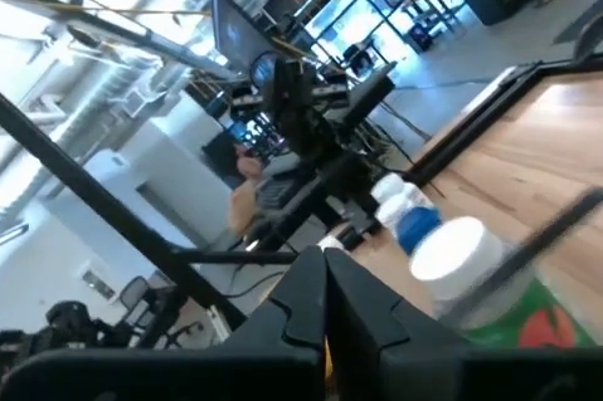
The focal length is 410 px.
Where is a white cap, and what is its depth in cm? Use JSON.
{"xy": [387, 187], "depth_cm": 48.5}
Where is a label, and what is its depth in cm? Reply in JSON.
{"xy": [538, 323], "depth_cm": 21.1}
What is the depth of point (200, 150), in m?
5.05
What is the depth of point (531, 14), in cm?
368.5
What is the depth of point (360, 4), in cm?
461.5
